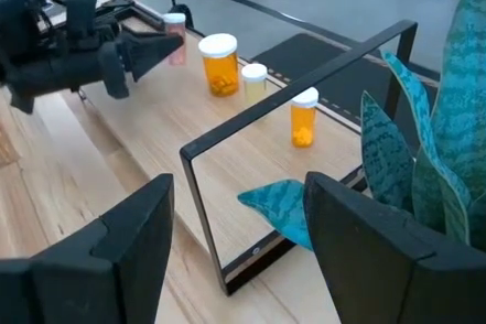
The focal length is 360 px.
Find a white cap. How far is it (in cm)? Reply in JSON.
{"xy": [216, 46], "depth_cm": 40.9}
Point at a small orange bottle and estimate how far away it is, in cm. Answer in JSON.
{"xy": [304, 142], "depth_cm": 35.9}
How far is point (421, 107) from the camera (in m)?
0.144
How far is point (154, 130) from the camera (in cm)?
41.7
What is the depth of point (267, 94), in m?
0.429
